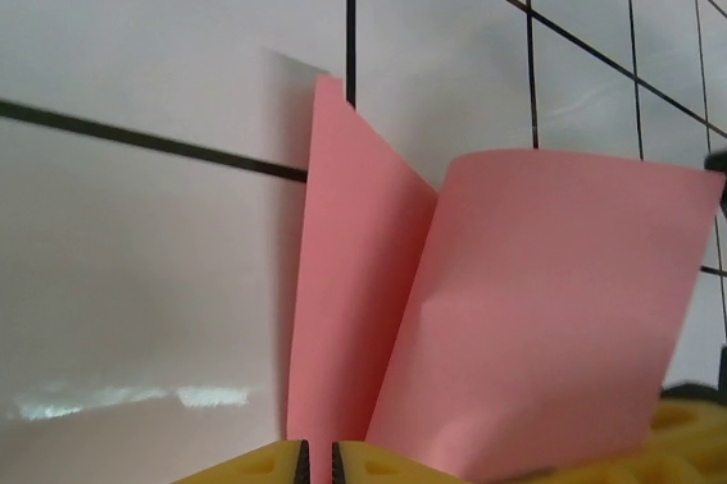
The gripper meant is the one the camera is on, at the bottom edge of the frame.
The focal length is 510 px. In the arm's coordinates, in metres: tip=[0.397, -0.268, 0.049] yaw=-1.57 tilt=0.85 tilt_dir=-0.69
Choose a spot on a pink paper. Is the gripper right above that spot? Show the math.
Pink paper: pixel (557, 275)
Where the gripper would land: (227, 437)
Offset right in the image ≈ 0.058 m
Offset up in the image ≈ 0.039 m
Image right, in the arm's axes = (cos(yaw), sin(yaw)) = (cos(-1.57), sin(-1.57)) = (0.001, -1.000)
Image up, in the arm's axes = (-sin(yaw), cos(yaw)) = (1.000, 0.001)
Move = offset right · image right + offset up · image up = 0.058 · (0.001, -1.000) + 0.039 · (1.000, 0.001) = (0.039, -0.058) m
Target = tip + move = (0.397, -0.268) + (0.039, -0.058) = (0.436, -0.326) m
Length of the move = √(0.039² + (-0.058)²) = 0.070 m
Lined up (within 0.02 m)? 0.070 ≥ 0.02, so no
